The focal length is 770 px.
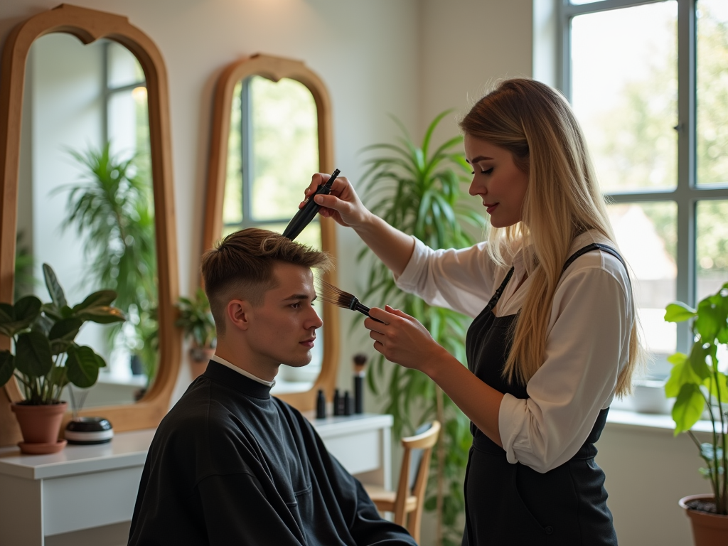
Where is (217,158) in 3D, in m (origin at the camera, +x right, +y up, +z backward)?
(-0.60, 0.47, -3.15)

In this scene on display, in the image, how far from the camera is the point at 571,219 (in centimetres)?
163

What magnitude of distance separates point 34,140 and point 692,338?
2.94 metres

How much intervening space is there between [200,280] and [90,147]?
0.66m

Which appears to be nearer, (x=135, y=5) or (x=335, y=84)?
(x=135, y=5)

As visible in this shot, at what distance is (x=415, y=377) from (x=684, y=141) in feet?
5.52

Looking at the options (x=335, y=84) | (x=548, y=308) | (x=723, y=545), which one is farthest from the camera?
(x=335, y=84)

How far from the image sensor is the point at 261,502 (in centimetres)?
167

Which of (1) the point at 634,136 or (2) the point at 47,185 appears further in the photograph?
(1) the point at 634,136

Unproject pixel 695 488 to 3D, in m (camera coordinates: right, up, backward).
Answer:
(1.41, -0.91, -3.26)

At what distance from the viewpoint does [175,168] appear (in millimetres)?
3082

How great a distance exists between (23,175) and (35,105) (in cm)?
26

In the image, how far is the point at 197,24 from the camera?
3.14 metres

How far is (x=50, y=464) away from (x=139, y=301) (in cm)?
86

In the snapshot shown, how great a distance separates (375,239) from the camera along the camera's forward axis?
2207 millimetres

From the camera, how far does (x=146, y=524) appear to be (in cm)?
163

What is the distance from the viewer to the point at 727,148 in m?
3.53

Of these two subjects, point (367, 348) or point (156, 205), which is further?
point (367, 348)

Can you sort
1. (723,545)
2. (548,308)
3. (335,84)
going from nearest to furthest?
(548,308), (723,545), (335,84)

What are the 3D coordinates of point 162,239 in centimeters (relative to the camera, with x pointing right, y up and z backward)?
(-79, 13, -300)

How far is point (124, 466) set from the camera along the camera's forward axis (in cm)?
246

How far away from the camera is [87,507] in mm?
2373

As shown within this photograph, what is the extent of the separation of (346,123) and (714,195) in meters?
1.75
